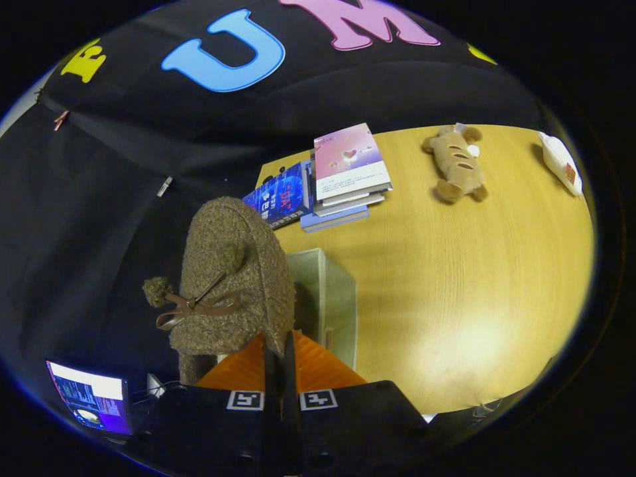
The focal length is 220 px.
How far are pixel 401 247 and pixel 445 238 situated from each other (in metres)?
0.100

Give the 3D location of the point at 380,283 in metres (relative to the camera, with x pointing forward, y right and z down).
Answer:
(0.420, 0.129, 0.103)

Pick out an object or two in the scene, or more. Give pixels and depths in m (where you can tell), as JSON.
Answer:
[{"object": "plush toy", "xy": [455, 165], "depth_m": 0.368}, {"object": "fuzzy brown shoe", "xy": [233, 278]}, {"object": "pale storage box", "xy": [332, 298], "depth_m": 0.302}, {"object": "lit screen", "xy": [91, 397]}, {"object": "wooden table", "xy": [481, 278]}]

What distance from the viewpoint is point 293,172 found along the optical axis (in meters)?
0.592

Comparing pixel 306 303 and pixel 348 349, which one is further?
pixel 348 349

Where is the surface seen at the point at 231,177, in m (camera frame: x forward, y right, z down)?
(0.972, -0.414, -0.349)

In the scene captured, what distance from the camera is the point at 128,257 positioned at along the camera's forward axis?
64.4cm

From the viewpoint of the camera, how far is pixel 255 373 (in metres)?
0.081

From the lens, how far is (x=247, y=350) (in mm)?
104

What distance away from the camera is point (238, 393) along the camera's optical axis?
0.059 metres

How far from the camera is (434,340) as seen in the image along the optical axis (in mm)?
315

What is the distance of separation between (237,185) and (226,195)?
83 mm

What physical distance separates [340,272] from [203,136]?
0.804 m

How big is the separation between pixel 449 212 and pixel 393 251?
16.1 centimetres

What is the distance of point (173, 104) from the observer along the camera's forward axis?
50.0 cm

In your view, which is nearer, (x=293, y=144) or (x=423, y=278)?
(x=423, y=278)

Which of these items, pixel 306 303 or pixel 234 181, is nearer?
pixel 306 303

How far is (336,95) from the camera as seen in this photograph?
0.518m
